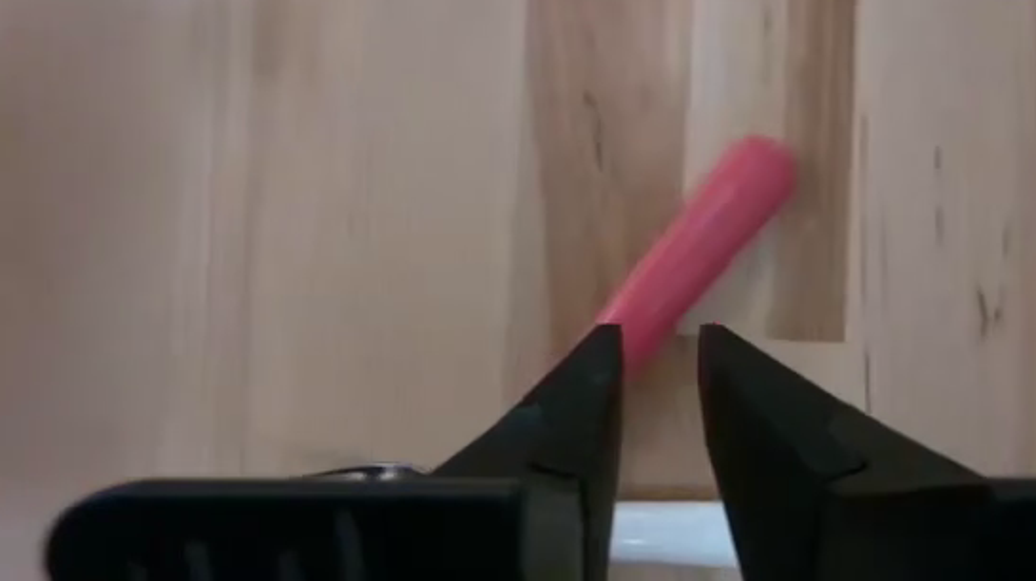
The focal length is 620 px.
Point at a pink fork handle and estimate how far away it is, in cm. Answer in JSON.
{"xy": [692, 255], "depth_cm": 14.9}
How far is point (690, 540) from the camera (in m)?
0.148
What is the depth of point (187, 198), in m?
0.155
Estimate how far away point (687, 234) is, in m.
0.148
